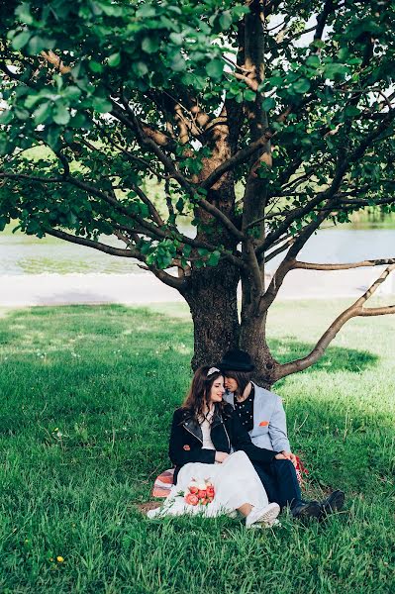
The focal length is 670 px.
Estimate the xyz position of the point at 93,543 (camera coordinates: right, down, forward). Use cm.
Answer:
(-60, 141, 388)

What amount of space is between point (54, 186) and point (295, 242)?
1.76 metres

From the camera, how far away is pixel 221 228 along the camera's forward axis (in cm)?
540

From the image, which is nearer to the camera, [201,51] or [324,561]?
[201,51]

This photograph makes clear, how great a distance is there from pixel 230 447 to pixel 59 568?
1553 millimetres

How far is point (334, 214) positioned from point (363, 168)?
5.86ft

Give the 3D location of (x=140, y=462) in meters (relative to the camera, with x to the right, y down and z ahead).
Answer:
(-0.45, 1.31, 5.33)

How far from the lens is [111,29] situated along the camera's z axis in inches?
97.2

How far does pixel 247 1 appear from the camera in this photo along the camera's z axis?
4.79 meters

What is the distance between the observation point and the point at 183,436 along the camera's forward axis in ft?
15.6

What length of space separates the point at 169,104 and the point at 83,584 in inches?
145

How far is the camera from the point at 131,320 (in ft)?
42.0

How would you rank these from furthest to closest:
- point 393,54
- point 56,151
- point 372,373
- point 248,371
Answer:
point 372,373, point 248,371, point 393,54, point 56,151

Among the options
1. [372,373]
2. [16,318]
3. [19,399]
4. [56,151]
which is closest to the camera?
[56,151]

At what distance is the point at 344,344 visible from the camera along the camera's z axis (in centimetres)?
1076

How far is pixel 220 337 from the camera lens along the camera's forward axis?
223 inches

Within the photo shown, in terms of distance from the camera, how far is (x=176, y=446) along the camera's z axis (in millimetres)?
4738

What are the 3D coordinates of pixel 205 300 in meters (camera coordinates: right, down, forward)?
(0.07, 0.03, 5.60)

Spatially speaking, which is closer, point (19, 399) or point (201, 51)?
point (201, 51)

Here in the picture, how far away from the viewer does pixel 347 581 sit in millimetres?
3641

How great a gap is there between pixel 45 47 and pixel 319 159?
4.21 meters

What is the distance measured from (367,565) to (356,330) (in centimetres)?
899
